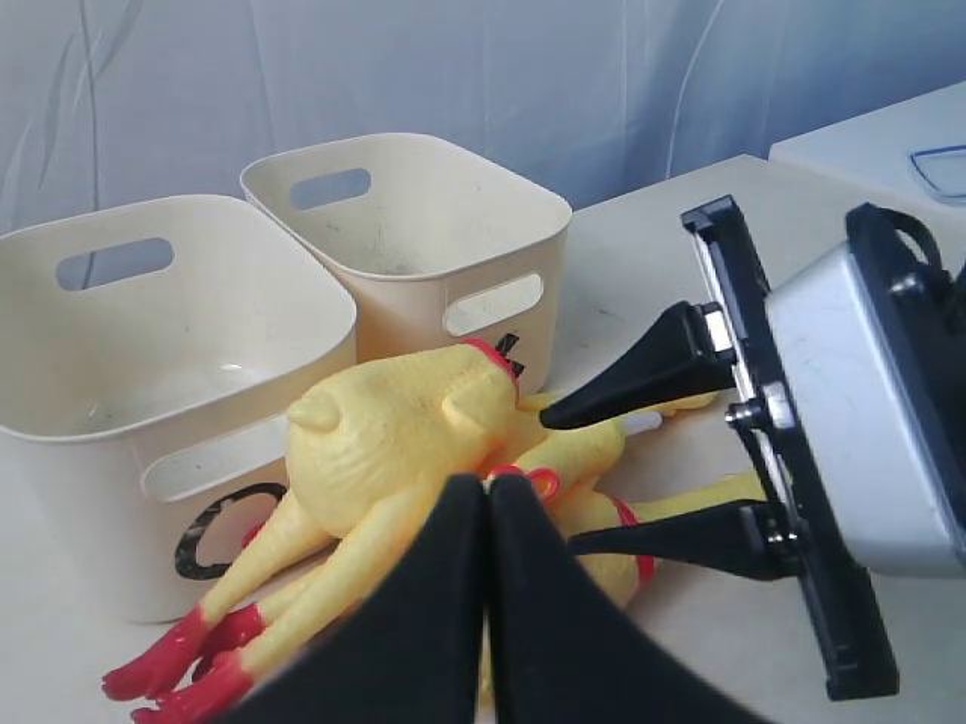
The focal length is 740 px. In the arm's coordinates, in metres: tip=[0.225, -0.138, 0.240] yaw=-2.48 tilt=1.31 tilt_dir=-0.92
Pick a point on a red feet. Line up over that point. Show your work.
Red feet: at (156, 671)
Spot straight below the gripper: below the picture
Gap right in the picture ~ -0.123 m
Gap up in the picture ~ 0.086 m
Picture right, in the arm's axes = (cos(yaw), sin(yaw)) = (cos(-2.48), sin(-2.48)) = (-0.789, -0.614)
Picture up, in the arm's axes = (-sin(yaw), cos(yaw)) = (0.614, -0.789)
Move = gap right * picture right + gap up * picture up = -0.123 * (-0.789, -0.614) + 0.086 * (0.614, -0.789) = (0.150, 0.008) m
Target = tip + move = (0.225, -0.138) + (0.150, 0.008) = (0.375, -0.130) m
Distance to move = sqrt(0.150**2 + 0.008**2) = 0.150 m
Lined up before the move (within 0.02 m)? 0.150 >= 0.02, so no
